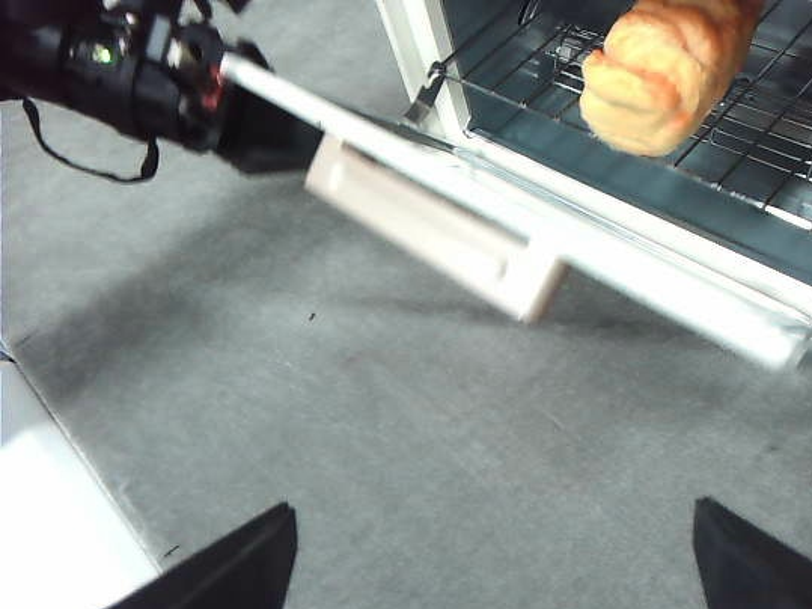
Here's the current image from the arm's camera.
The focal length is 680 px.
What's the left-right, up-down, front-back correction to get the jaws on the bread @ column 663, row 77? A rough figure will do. 0.08 m right, then 0.08 m up, then 0.23 m forward
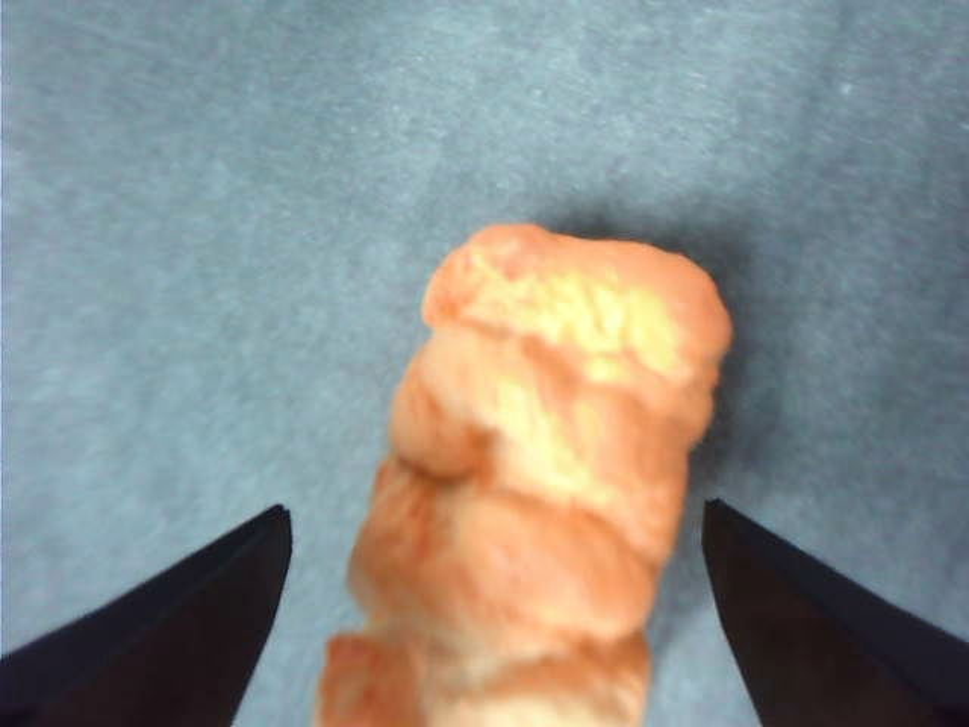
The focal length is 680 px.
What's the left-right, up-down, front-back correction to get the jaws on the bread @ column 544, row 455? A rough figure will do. 0.01 m right, then 0.02 m up, then 0.01 m back
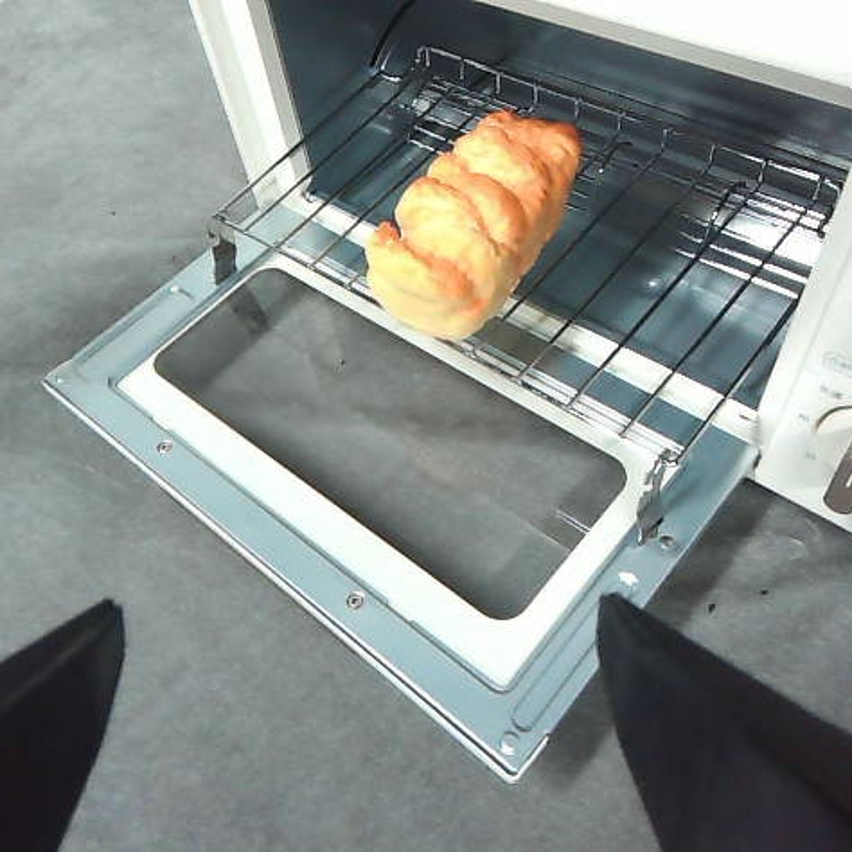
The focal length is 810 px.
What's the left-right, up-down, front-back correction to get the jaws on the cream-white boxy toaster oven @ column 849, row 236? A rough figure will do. 0.14 m right, then 0.04 m up, then 0.13 m forward
